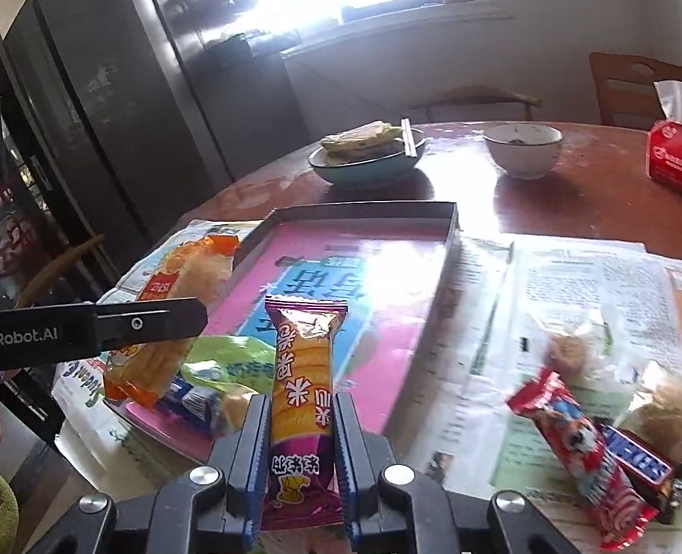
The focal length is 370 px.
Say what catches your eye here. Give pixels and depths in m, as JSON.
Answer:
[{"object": "red packet", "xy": [582, 453], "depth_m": 0.141}, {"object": "orange packet", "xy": [169, 286], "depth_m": 0.172}, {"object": "purple-and-orange snack stick", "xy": [304, 371], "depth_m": 0.119}]

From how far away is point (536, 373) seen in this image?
0.221 meters

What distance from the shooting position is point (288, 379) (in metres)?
0.117

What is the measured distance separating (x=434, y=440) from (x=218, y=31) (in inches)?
49.92

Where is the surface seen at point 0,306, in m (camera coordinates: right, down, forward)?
(-1.536, 0.089, 1.132)

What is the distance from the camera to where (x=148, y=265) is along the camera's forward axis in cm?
53.2

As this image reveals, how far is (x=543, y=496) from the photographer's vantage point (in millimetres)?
153

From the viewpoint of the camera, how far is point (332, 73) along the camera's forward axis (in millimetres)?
1326

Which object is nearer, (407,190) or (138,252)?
(407,190)

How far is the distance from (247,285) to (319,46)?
1292 millimetres

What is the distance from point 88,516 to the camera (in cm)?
5.0

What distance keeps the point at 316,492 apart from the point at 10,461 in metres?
2.083

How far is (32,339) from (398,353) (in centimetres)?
22.4

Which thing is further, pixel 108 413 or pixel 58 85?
pixel 58 85

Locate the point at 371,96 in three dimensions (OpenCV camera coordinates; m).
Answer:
(0.134, -0.723, 1.346)

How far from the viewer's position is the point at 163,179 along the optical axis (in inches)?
42.25

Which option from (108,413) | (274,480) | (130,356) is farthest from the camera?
(108,413)

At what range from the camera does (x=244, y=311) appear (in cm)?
34.6
